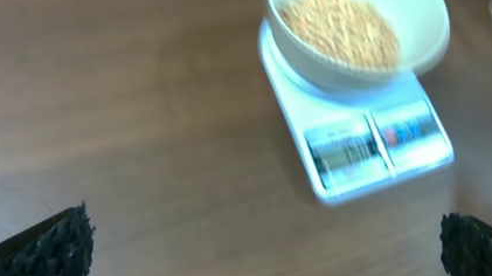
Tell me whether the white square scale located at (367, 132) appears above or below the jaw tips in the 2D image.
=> above
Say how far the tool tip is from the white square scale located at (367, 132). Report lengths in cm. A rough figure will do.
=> 28
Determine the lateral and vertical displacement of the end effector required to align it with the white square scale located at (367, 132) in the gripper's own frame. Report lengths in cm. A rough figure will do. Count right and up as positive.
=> 9, -11
